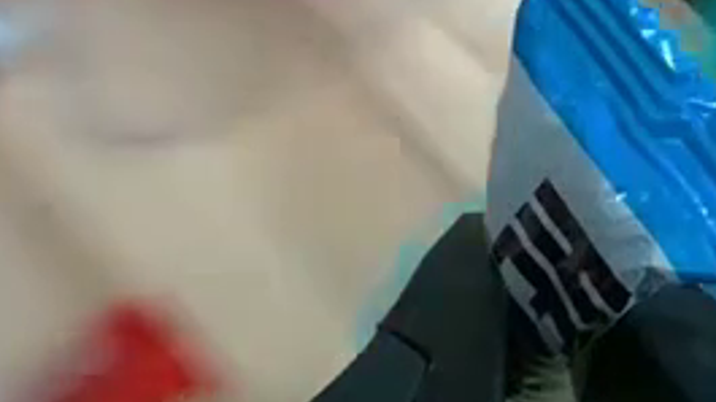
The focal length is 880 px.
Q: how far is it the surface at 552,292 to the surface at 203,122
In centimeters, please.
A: Approximately 20.4cm
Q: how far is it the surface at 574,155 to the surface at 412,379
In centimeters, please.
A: Approximately 2.4cm
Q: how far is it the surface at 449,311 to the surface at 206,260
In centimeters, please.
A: Approximately 18.4cm
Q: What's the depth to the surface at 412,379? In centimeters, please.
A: Approximately 7.0cm
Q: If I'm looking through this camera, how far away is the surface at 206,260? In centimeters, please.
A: Approximately 25.8cm
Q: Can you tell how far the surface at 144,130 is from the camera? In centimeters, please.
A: Approximately 27.1cm
